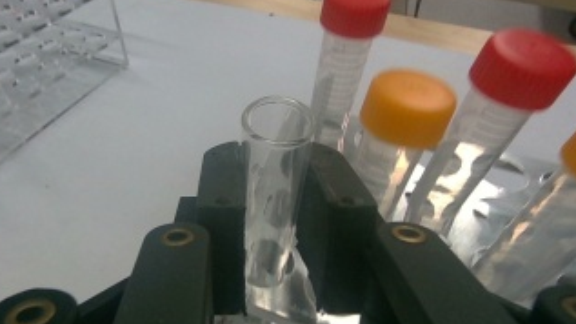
> What 3D move in camera directions (left/right, up/down, forward/back) takes the orange-capped tube at (566, 219) to the position of the cap at (524, 70)?
1.2 centimetres left, then 3.5 centimetres up, then 0.2 centimetres back.
> Does the cap at (524, 70) measure narrower than 3 centimetres? Write 1 for yes and 0 for no.
1
